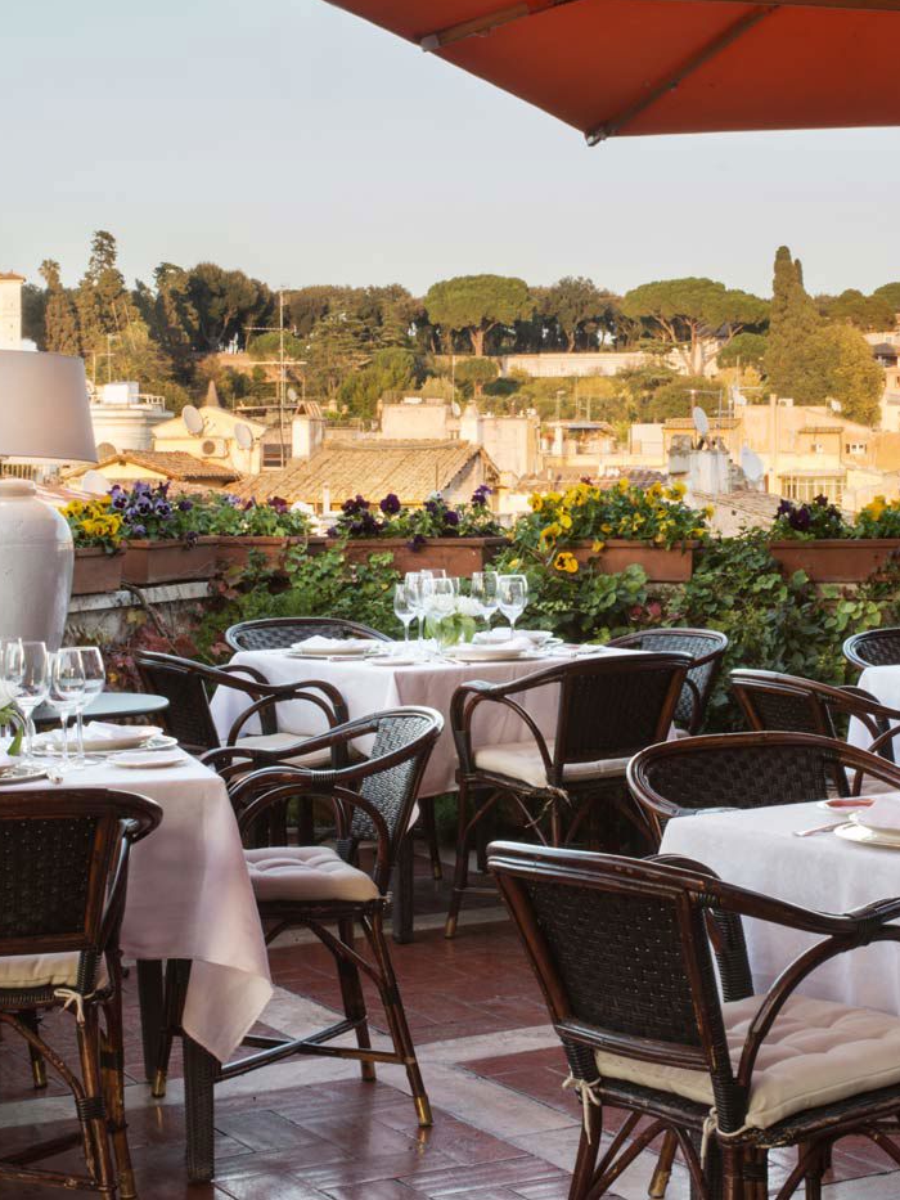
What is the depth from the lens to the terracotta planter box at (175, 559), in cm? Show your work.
Edge pixels: (121, 563), (216, 561)
Actual size across the view ≈ 33.3 cm
Size in pixels = √((216 - 121)² + (563 - 561)²) = 95 px
Focal length ≈ 2000 px
Distance = focal length · actual size / size in pixels = 2000 · 33.3 / 95 = 701.1 cm
